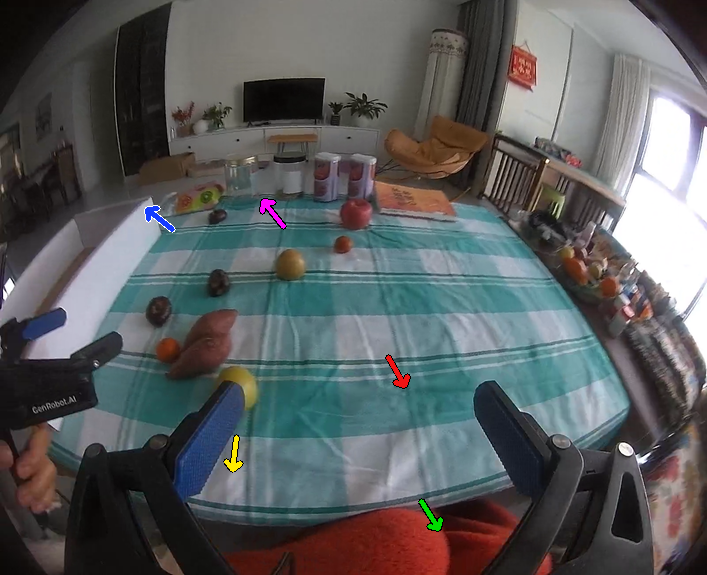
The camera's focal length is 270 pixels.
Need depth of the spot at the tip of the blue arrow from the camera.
418 mm

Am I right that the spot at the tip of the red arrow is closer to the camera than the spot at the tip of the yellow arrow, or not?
no

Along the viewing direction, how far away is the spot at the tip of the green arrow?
186 mm

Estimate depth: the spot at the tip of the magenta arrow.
637 mm

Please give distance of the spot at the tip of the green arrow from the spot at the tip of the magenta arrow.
733 mm

